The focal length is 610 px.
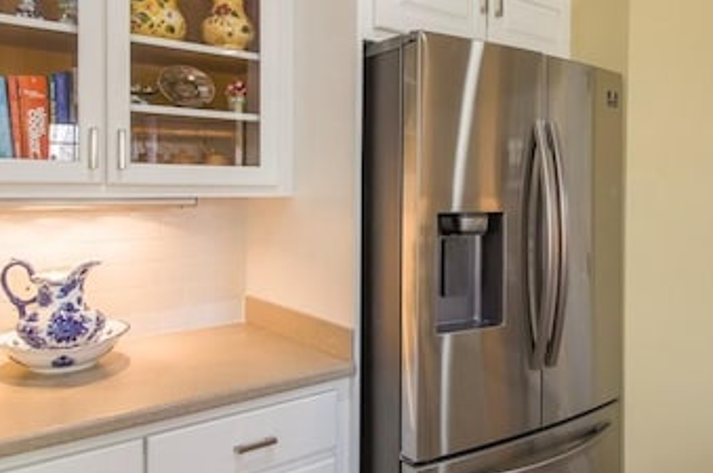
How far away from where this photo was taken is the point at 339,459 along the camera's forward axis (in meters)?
1.69

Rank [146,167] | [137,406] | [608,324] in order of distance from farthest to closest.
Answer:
[608,324] > [146,167] > [137,406]

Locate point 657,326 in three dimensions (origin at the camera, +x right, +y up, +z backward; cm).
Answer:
(105, -31, -211)

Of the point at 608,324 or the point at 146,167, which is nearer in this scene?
the point at 146,167

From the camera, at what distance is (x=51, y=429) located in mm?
1237

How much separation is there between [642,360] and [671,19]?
3.90ft

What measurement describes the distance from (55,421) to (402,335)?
0.82m

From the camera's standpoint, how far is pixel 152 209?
197 cm

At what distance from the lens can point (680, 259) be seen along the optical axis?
2.09 m

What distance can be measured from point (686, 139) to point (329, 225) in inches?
51.1

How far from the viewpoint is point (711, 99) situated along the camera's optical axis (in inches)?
80.5

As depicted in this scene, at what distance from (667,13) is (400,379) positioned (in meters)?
1.57

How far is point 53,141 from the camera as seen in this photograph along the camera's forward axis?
4.97ft

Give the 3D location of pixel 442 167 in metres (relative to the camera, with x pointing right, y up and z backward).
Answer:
(0.23, 0.18, -1.58)

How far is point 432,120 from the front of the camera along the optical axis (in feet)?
5.10

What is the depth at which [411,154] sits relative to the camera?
5.10 feet

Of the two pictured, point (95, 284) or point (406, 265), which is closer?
point (406, 265)

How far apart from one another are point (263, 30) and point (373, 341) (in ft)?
3.24

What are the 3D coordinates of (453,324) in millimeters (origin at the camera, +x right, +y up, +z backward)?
(274, -245, -1713)

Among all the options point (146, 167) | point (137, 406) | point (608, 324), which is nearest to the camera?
point (137, 406)

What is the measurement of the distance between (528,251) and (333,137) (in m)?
0.65

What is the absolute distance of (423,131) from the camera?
1.55 m
